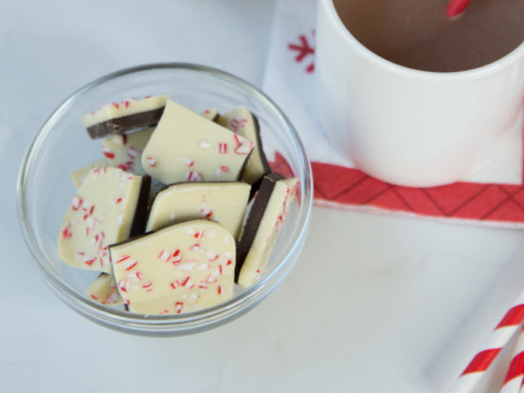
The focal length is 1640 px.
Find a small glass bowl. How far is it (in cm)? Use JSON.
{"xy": [81, 151], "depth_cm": 64.4}
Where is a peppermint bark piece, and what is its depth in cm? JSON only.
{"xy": [175, 269], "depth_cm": 57.7}
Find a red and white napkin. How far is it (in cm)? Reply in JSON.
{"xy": [470, 198], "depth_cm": 64.1}
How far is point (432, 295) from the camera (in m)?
0.626
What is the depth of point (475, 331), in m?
0.617
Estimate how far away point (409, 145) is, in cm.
61.4
